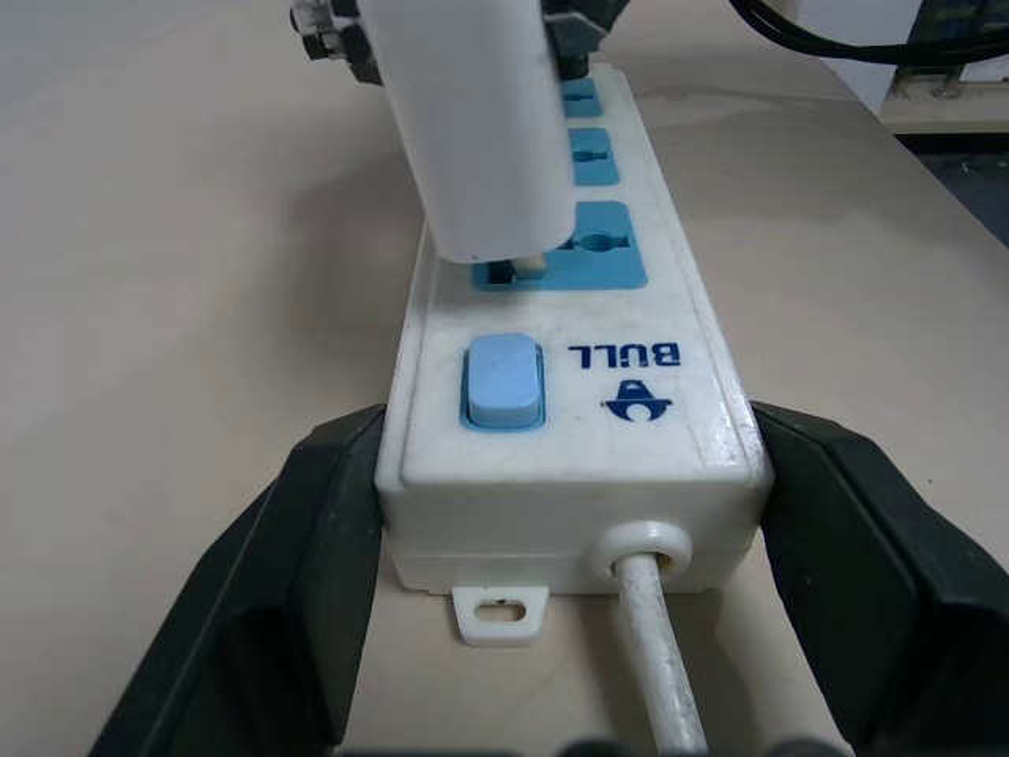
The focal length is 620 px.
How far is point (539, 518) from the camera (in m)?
0.091
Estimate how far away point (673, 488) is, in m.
0.085
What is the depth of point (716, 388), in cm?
9.6
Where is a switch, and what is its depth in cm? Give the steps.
Location: (505, 384)
Opposite edges: (462, 382), (543, 382)
Span in the image = 543 − 462 = 81 px
Actual span ≈ 1.2 cm
Depth = focal length × actual span ÷ span in the image = 620 × 1.2 ÷ 81 = 9.2 cm
